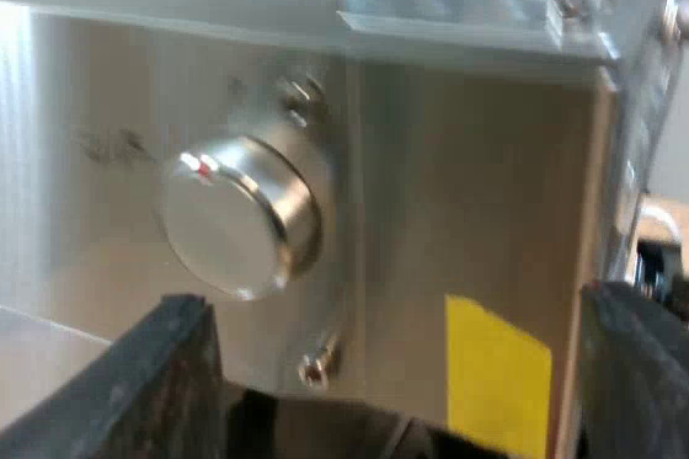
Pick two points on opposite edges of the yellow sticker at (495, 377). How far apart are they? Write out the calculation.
True size ~ 2.6 cm
Opposite edges: (447, 377), (551, 377)
Apparent size = 551 - 447 = 104 px
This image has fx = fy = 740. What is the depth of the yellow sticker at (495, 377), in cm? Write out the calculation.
Distance from the camera = focal length * true size / apparent size = 740 * 2.6 / 104 = 18.5 cm
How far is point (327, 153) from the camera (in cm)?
17.3
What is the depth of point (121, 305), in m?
0.227
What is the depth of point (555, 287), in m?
0.163
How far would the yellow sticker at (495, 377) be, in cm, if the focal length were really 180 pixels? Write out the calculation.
Distance from the camera = focal length * true size / apparent size = 180 * 2.6 / 104 = 4.5 cm
